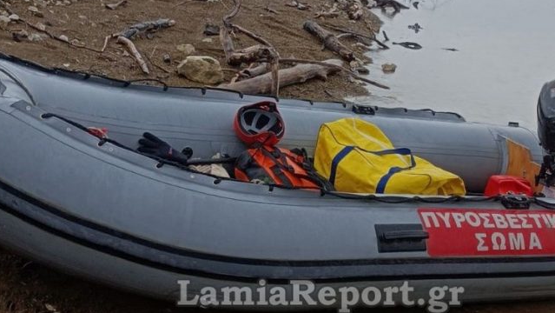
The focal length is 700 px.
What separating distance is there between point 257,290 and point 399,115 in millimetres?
2076

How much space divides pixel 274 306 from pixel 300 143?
1.25m

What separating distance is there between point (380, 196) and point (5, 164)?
1617 mm

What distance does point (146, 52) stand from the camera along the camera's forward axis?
6.55 meters

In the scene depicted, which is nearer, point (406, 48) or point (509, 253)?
point (509, 253)

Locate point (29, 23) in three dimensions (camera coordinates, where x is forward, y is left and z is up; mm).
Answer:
(6199, 2123, 1138)

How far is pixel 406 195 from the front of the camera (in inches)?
132

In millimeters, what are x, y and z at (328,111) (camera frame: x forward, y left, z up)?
(4265, -315, 273)

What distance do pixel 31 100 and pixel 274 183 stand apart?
1.22 m

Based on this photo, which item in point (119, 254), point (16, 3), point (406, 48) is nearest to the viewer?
point (119, 254)

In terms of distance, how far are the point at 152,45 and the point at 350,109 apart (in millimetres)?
2972

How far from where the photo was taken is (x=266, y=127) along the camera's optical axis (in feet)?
12.3

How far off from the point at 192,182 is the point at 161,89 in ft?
4.07

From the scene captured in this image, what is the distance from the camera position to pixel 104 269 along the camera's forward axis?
2790 mm

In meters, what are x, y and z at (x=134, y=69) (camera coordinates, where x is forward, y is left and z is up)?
(6.03, 1.21, 0.73)

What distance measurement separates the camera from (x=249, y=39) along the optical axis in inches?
302

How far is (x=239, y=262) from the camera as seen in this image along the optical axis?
2.84 metres

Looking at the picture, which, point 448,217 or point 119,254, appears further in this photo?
point 448,217

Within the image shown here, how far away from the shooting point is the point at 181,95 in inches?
160

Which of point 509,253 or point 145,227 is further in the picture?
point 509,253

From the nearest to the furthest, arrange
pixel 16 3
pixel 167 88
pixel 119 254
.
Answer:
pixel 119 254, pixel 167 88, pixel 16 3

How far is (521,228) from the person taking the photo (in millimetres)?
3426

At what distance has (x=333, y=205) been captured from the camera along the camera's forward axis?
3.14 meters
